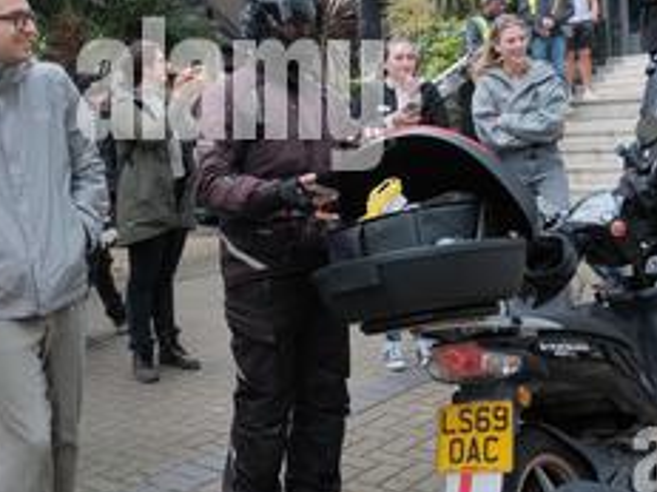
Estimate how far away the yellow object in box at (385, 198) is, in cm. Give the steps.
Edge pixels: (364, 214), (407, 200)
Real size ≈ 13.8 cm
Size in the image = √((407 - 364)² + (214 - 200)²) = 45 px
Focal length ≈ 1040 px
Depth = focal length · real size / size in the image = 1040 · 13.8 / 45 = 318.9 cm
